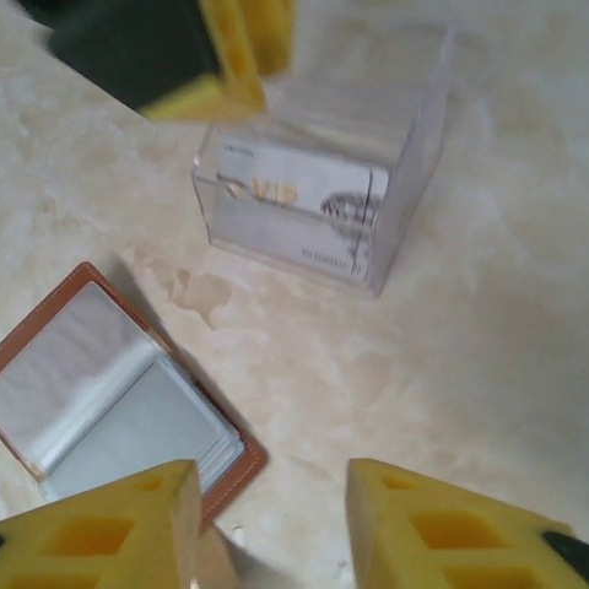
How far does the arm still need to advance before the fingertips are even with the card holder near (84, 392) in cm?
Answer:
14.8 cm.
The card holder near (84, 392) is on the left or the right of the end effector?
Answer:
Left.
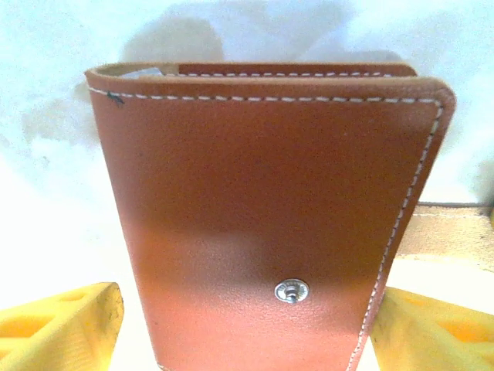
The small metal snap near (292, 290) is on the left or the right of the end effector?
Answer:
Right.
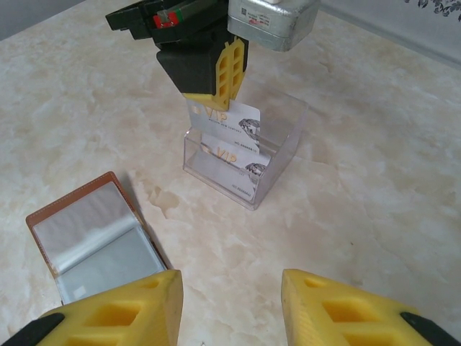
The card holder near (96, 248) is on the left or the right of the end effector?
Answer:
Left.
